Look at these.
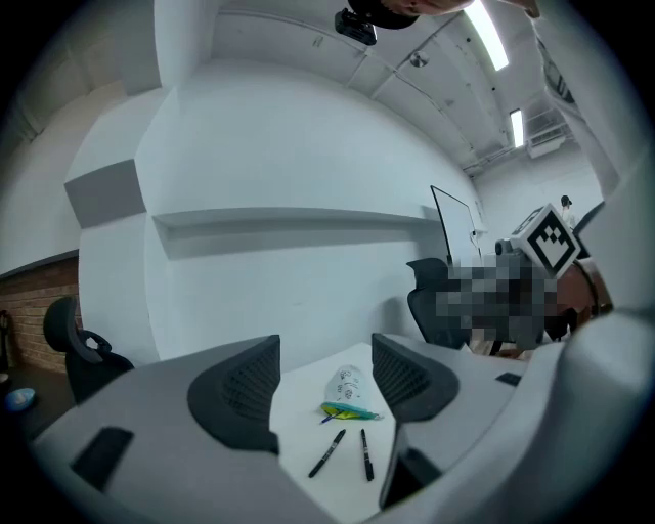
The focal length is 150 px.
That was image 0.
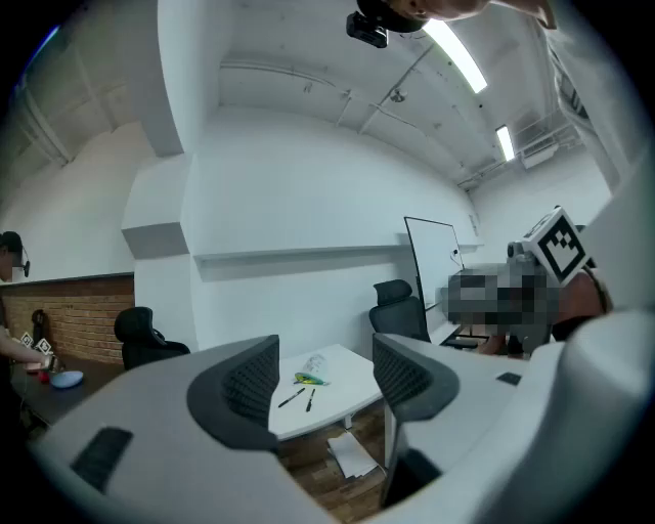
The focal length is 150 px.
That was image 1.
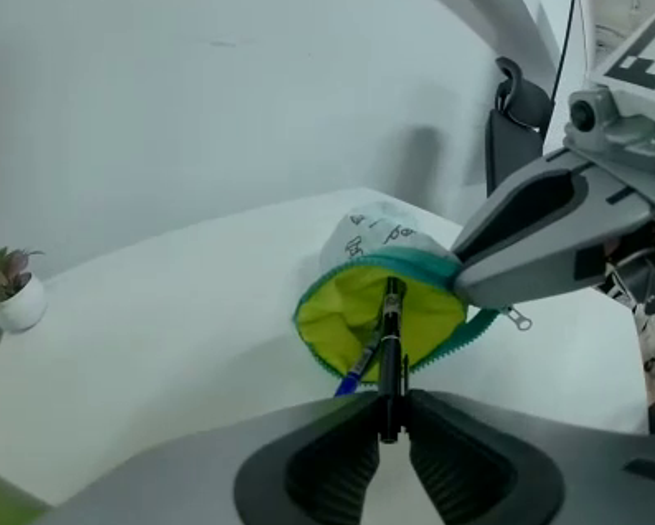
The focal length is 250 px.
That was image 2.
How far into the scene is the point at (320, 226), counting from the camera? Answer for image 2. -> 15.7 in
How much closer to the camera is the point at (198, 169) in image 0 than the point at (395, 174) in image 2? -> 11.1 in
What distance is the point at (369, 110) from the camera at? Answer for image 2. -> 23.2 in
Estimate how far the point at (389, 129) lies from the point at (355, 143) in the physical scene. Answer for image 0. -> 31.2 in
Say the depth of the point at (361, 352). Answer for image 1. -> 47.0 in
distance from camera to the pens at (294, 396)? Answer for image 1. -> 20.1 in
